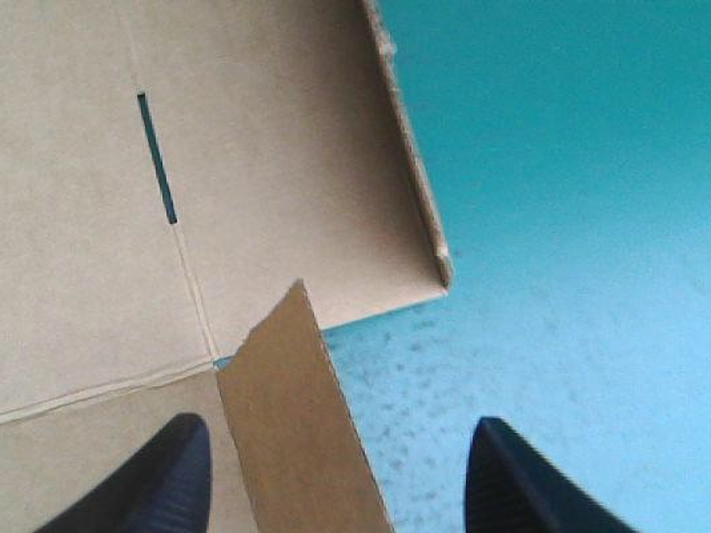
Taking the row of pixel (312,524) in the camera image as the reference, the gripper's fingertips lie above it.
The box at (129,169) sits 19.4 cm from the gripper's fingertips.
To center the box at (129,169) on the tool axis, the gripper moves 8.6 cm to the left and 2.2 cm up.
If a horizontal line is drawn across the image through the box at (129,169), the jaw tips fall below it.
